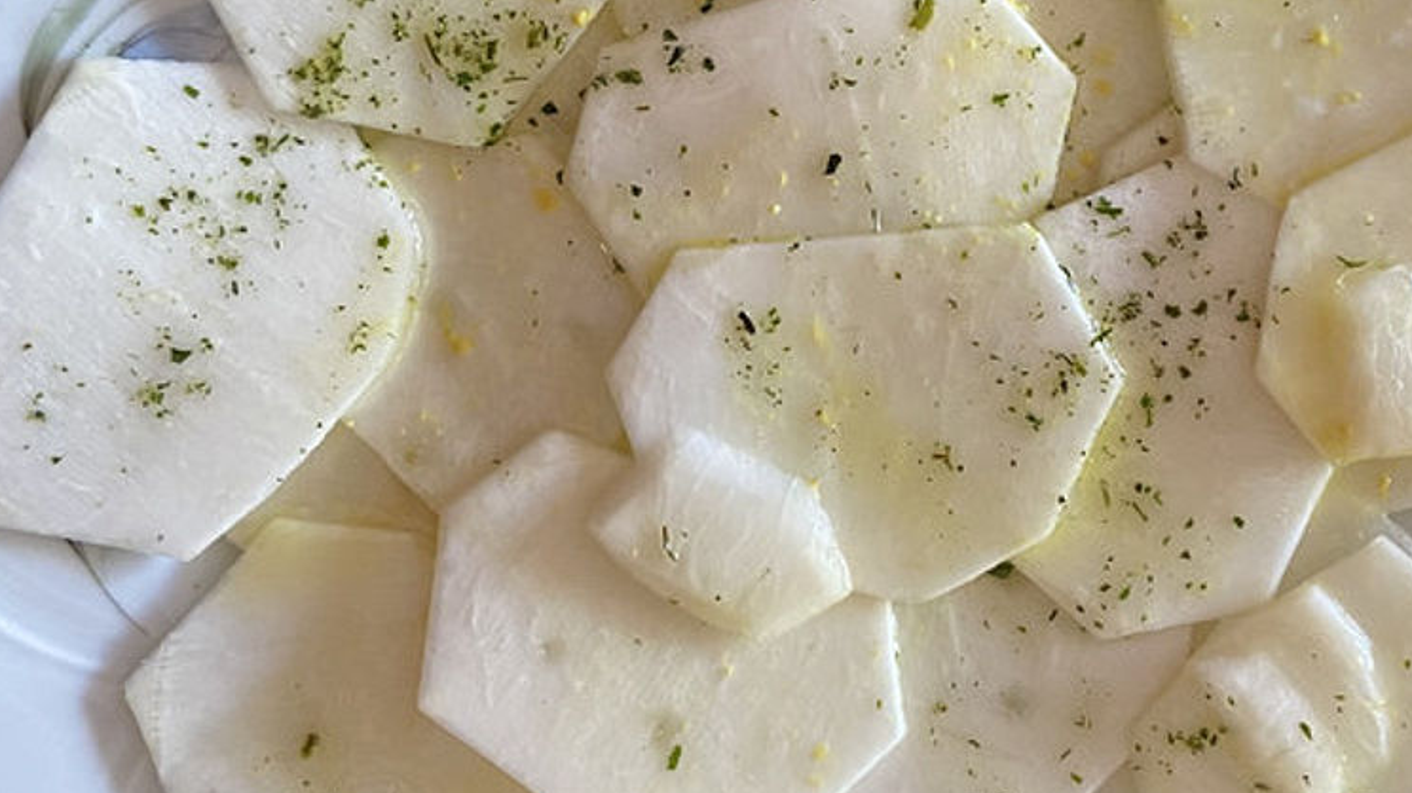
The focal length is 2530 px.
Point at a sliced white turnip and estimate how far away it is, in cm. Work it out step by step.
Position in the image: (883, 386)
Opposite edges: (636, 329), (1092, 435)
Apparent size = √((1092 − 636)² + (435 − 329)²) = 468 px
True size ≈ 6.7 cm
Distance from the camera = focal length × true size / apparent size = 2530 × 6.7 / 468 = 36.2 cm
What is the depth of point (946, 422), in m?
0.36
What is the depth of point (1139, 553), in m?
0.37
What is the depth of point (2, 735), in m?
0.36
